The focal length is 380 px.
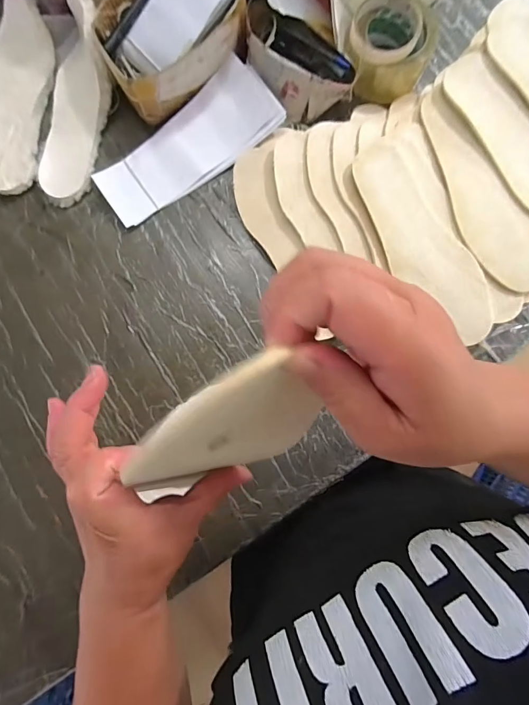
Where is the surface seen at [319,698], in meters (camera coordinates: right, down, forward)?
(0.028, 0.181, 0.214)

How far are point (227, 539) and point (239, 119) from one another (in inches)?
21.66

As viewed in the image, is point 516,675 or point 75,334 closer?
point 516,675

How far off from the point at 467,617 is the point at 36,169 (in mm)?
653

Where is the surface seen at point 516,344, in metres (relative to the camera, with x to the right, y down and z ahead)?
(0.321, -0.013, 0.505)

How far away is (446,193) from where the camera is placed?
468 mm

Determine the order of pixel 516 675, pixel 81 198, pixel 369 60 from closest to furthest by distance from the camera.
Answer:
pixel 516 675 < pixel 369 60 < pixel 81 198

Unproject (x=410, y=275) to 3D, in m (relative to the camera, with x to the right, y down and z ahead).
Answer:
(0.175, -0.095, 0.466)

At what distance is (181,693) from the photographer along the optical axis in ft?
0.983

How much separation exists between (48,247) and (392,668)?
574 mm

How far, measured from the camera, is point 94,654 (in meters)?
0.262

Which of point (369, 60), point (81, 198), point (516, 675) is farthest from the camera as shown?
point (81, 198)

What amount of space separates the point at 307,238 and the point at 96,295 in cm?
29.9

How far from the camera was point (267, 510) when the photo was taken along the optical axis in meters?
0.490

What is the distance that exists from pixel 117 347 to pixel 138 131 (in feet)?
1.033

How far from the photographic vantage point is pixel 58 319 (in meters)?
0.514

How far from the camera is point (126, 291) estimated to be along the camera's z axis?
51.7cm

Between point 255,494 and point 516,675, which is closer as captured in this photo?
point 516,675

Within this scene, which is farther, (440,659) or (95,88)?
(95,88)

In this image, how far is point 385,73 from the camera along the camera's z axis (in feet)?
1.590

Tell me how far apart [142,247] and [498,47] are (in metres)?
0.503

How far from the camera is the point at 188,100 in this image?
20.00 inches

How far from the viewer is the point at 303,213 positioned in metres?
0.495
